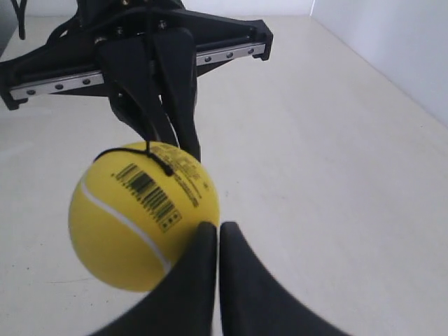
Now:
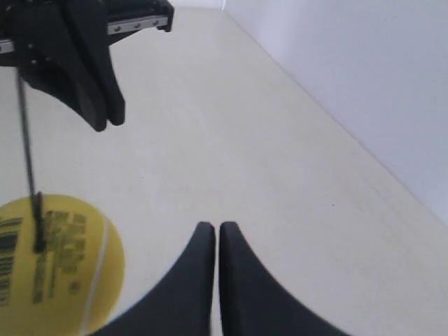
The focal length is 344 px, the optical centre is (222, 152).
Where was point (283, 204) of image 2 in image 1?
[385, 216]
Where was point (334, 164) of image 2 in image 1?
[444, 174]
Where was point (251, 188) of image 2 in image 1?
[348, 197]
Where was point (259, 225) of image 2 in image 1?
[358, 236]
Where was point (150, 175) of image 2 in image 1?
[242, 179]
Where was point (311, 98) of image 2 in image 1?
[413, 102]
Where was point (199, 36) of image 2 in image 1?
[287, 42]
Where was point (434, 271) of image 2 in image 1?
out of view
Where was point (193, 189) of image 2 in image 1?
[285, 195]
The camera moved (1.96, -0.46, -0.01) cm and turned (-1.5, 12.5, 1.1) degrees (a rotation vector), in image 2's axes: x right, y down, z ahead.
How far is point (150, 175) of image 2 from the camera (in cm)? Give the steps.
In image 1: (242, 179)
Lens distortion: small
Corrected for the turn = (242, 179) rotated by (1.5, -12.5, -1.1) degrees = (167, 171)
Parallax in x = 167 - 150 = 17 px
Pixels from centre = 167 - 222 = -55 px
Depth = (focal length * move right - pixels from centre * move ahead) / parallax = (344 * 1.96 - (-55) * (-0.01)) / 17 = (674.24 - 0.55) / 17 = 673.69 / 17 = 39.6 cm
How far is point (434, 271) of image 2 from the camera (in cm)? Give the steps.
In image 1: out of view, so can't triangulate
Depth by eye ~ 38.0 cm
